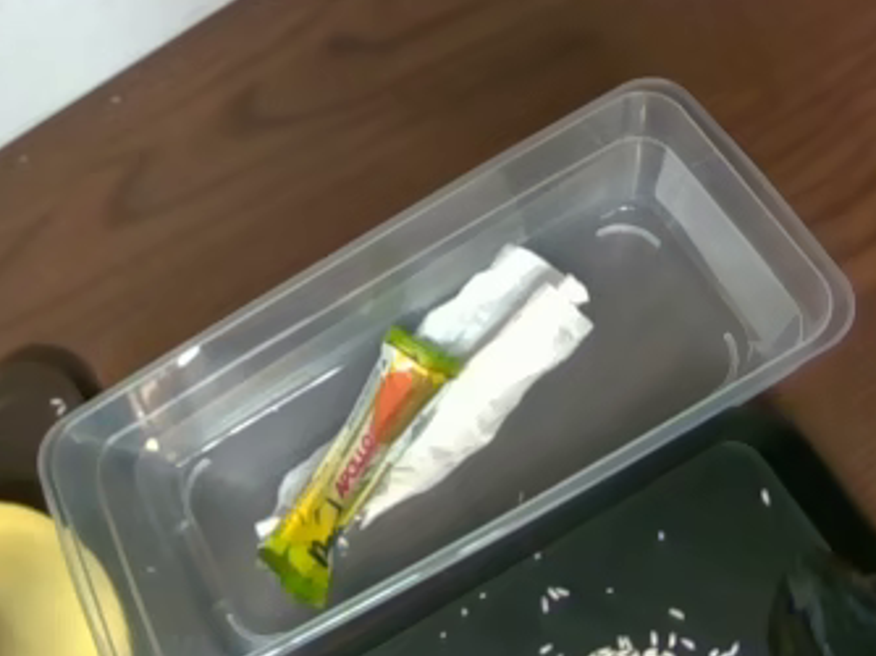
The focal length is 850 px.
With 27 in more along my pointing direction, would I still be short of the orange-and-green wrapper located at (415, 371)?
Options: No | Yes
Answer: No
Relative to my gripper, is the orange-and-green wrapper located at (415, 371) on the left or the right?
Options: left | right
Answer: right
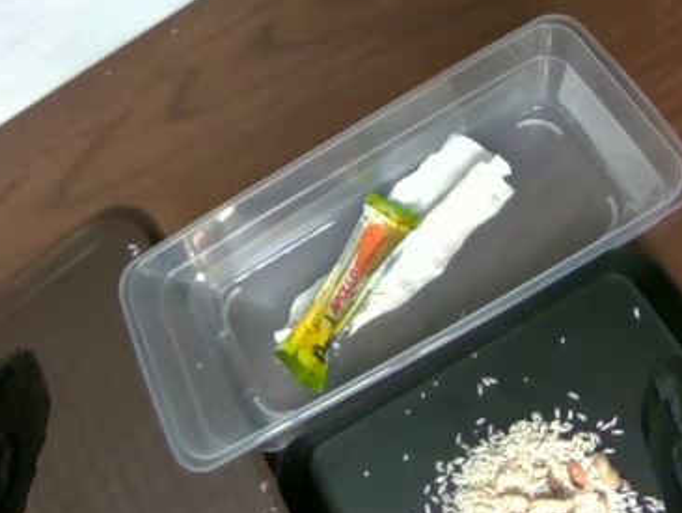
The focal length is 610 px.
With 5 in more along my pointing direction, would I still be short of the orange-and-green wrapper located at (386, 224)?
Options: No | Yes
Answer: Yes
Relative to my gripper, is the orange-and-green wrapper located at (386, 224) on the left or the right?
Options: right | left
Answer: right
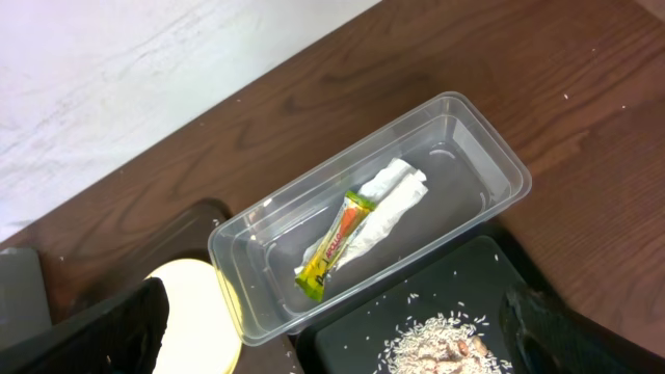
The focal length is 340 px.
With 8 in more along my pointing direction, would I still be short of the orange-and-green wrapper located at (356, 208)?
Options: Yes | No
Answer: Yes
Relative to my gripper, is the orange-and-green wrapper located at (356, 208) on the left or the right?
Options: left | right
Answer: right
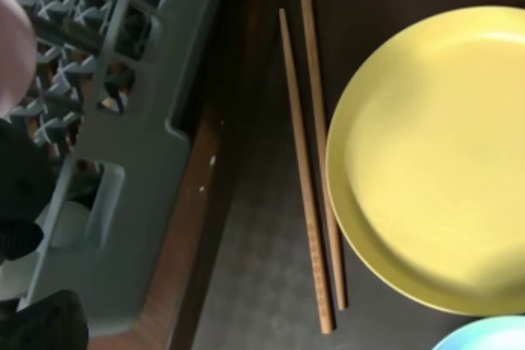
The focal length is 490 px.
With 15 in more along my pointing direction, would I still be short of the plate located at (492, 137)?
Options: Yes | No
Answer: No
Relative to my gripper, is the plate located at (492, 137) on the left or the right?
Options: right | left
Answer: right
